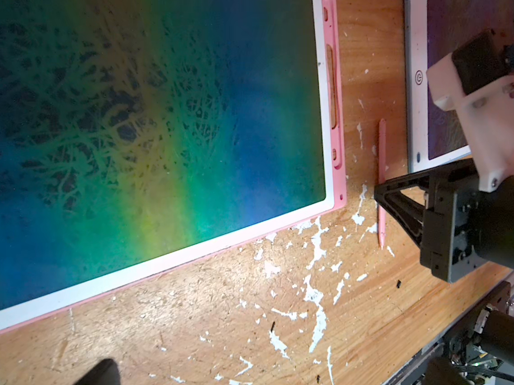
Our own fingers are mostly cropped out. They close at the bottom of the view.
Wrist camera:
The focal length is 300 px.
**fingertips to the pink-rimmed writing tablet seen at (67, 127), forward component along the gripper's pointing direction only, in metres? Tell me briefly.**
0.089 m or so.

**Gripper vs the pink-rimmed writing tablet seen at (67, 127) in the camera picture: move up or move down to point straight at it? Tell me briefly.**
Up from the camera's view.

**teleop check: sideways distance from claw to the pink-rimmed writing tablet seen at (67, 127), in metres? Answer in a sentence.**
My estimate is 0.101 m to the left.

